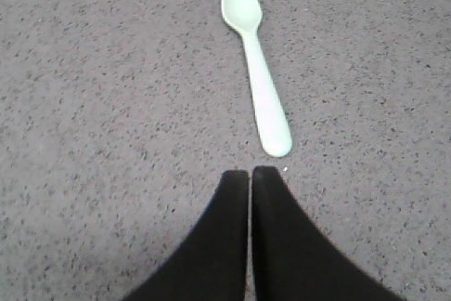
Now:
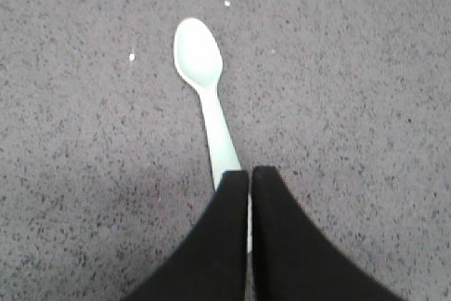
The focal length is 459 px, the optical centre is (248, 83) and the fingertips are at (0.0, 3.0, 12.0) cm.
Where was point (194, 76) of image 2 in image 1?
[238, 22]
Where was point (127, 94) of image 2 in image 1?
[182, 36]
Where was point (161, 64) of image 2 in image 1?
[210, 15]
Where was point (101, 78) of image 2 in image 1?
[161, 24]
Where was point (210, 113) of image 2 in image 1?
[251, 52]
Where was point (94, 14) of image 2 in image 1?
out of view
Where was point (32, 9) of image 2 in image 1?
out of view
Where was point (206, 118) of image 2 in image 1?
[247, 56]
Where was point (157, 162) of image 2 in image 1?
[205, 87]
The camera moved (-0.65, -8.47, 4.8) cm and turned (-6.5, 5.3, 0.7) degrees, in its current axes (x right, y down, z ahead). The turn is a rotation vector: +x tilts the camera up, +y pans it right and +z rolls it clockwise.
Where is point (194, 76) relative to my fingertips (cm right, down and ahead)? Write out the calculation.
In image 1: (238, 22)
Lens distortion: small
Without the rotation = (238, 22) rotated by (6.5, -5.3, -0.7) degrees = (193, -32)
Disparity in y = -32 - 76 = -108 px
Pixels from centre = -32 - 83 = -115 px
Depth = (focal length × move down - pixels from centre × move ahead) / disparity = (459 × (-8.47) - (-115) × 4.8) / (-108) = (-3887.73 - (-552)) / (-108) = -3335.73 / (-108) = 30.9 cm
Right of the camera = (x - centre x) × depth / focal length = (194 - 248) × 30.9 / 459 = -3.6 cm
Down from the camera = (y - centre y) × depth / focal length = (76 - 83) × 30.9 / 459 = -0.5 cm
Offset = (right, down, depth) - fingertips = (-3.6, -0.5, 30.9) - (0.0, 3.0, 12.0) = (-3.6, -3.5, 18.9) cm
If I closed now, would that point be between the fingertips? no
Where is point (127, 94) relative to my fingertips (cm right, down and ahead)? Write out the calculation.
In image 1: (182, 36)
Lens distortion: small
Without the rotation = (182, 36) rotated by (6.5, -5.3, -0.7) degrees = (135, -18)
Disparity in y = -18 - 94 = -112 px
Pixels from centre = -18 - 83 = -101 px
Depth = (focal length × move down - pixels from centre × move ahead) / disparity = (459 × (-8.47) - (-101) × 4.8) / (-112) = (-3887.73 - (-484.8)) / (-112) = -3402.93 / (-112) = 30.4 cm
Right of the camera = (x - centre x) × depth / focal length = (127 - 248) × 30.4 / 459 = -8.0 cm
Down from the camera = (y - centre y) × depth / focal length = (94 - 83) × 30.4 / 459 = 0.7 cm
Offset = (right, down, depth) - fingertips = (-8.0, 0.7, 30.4) - (0.0, 3.0, 12.0) = (-8.0, -2.3, 18.4) cm
If I closed now, would that point be between the fingertips? no
